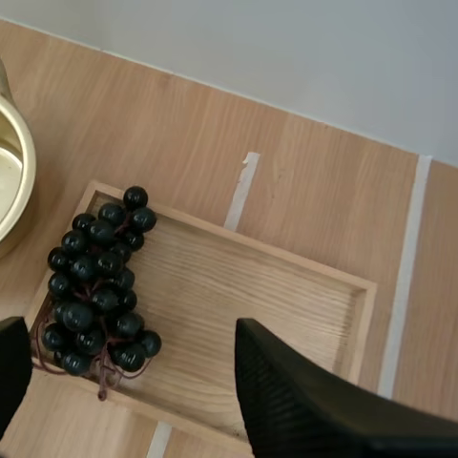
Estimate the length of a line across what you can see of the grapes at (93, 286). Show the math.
Physical size: about 14.2 cm
Opposite edges: (91, 213), (98, 397)
Apparent size = sqrt((98 - 91)^2 + (397 - 213)^2) = 184 px
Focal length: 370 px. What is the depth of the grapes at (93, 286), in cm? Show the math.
Distance = focal length * physical size / apparent size = 370 * 14.2 / 184 = 28.6 cm
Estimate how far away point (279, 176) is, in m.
0.359
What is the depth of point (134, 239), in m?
0.303
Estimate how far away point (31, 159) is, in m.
0.277
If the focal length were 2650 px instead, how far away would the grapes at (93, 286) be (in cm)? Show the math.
Distance = focal length * physical size / apparent size = 2650 * 14.2 / 184 = 204.5 cm
